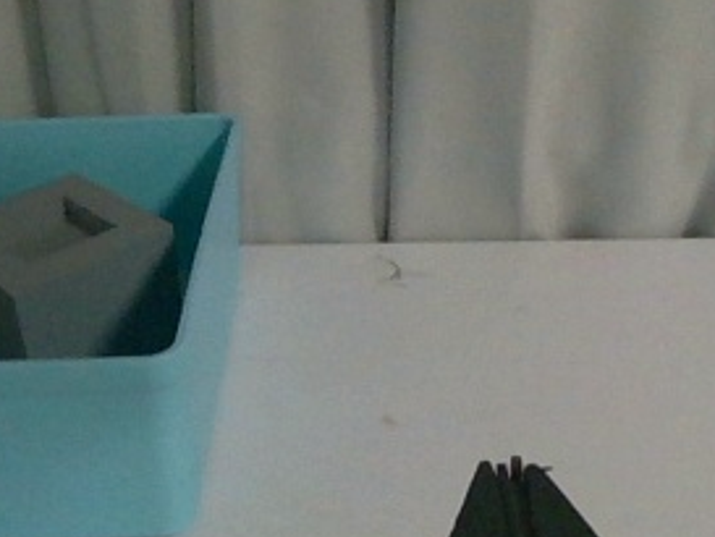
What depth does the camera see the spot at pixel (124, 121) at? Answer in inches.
About 23.5 inches from the camera.
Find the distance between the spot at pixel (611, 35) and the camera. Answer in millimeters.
It's 595 millimeters away.
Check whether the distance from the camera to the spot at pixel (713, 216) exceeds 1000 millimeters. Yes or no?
no
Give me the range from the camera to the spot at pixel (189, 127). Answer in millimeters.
597 millimeters from the camera.
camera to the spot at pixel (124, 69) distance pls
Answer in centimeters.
Around 60.2 centimeters.
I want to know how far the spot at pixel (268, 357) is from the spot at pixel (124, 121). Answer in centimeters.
My estimate is 15.8 centimeters.
